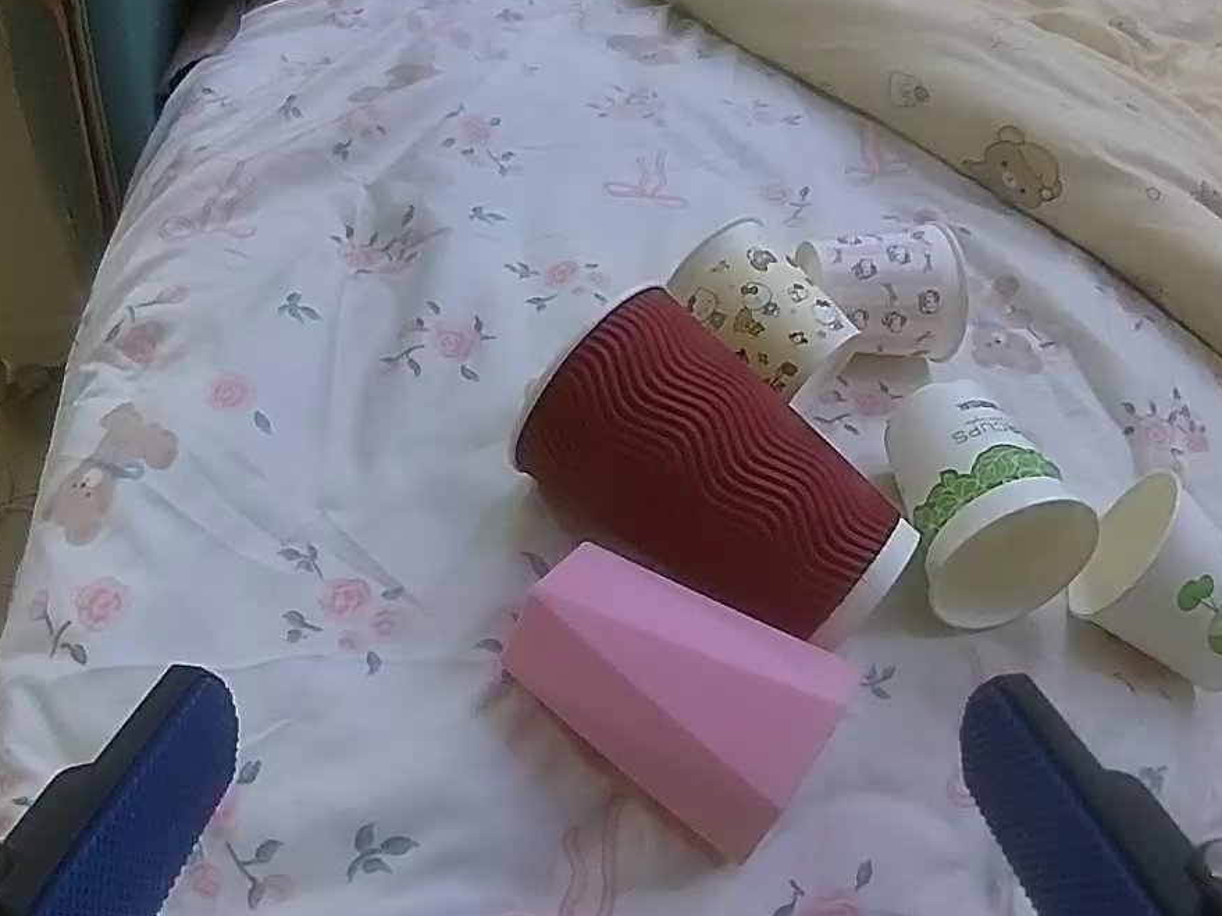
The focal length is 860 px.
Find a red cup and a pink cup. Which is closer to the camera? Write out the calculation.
Red cup: at (711, 466), depth ~ 27.4 cm
Pink cup: at (683, 698), depth ~ 22.7 cm
Comparison: 22.7 < 27.4
Closer: pink cup
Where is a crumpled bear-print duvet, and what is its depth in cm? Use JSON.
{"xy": [1079, 0], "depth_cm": 70.8}
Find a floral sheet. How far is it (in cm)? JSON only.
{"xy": [342, 320], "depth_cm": 37.2}
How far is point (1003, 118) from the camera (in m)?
0.491
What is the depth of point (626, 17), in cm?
64.1
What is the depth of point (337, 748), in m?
0.248
